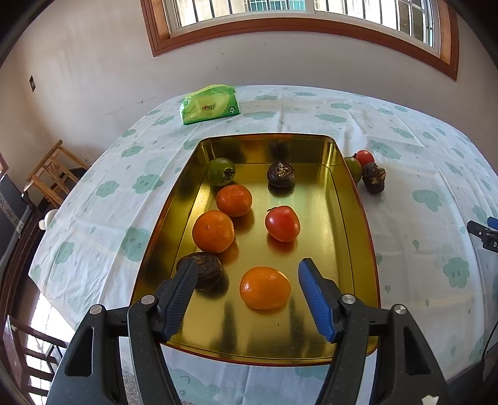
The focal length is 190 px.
If this image were projected onto a thin translucent screen, which side of the dark fruit at x=374, y=178 would the green tissue pack seem to be on, left or right, to someone standing behind the screen?

right

Lit by the same flash from equal distance, which of the red tomato at x=282, y=223 or the green tissue pack would block less of the light?

the red tomato

On a slide of this picture viewed from its reverse side, which way from the red tomato at x=282, y=223 is the dark fruit at x=374, y=178, right or left?

left

If paint floods the photo upward from the bottom, does the green tissue pack stay clear of it longer than the red tomato at x=282, y=223?

yes

With only the camera's flash as light, would the green tissue pack receive more flash light than the red tomato at x=282, y=223?

no

If the image is read out row by row starting from the top, is the green tissue pack reached after the dark fruit at x=374, y=178?

no

